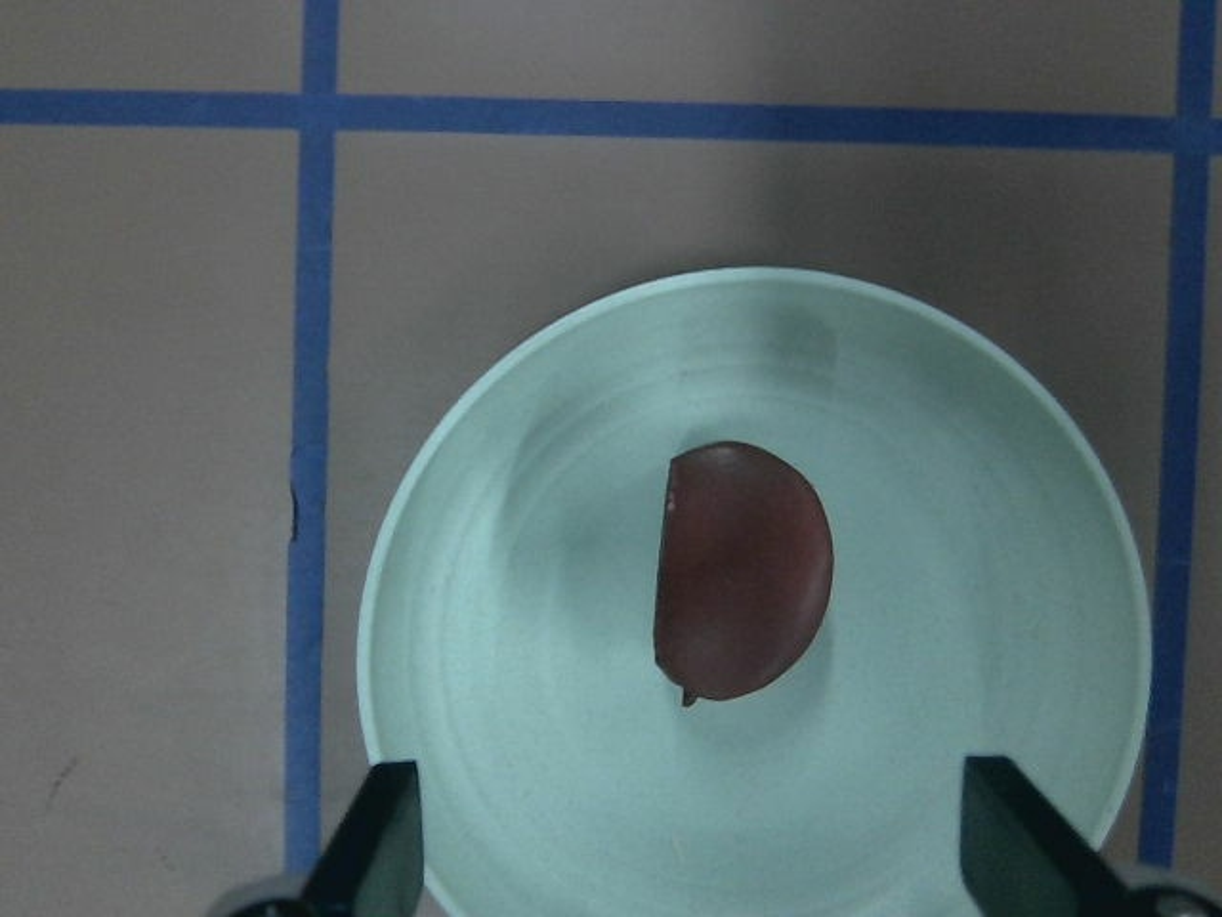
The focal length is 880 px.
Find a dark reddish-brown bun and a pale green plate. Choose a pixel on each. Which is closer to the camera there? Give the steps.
Dark reddish-brown bun: pixel (741, 570), depth ≈ 20.6 cm
Pale green plate: pixel (535, 575), depth ≈ 24.3 cm
Compare the depths: 20.6 < 24.3
Closer: dark reddish-brown bun
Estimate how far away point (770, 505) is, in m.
0.21
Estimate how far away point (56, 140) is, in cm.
24.4
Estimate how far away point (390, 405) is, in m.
0.25
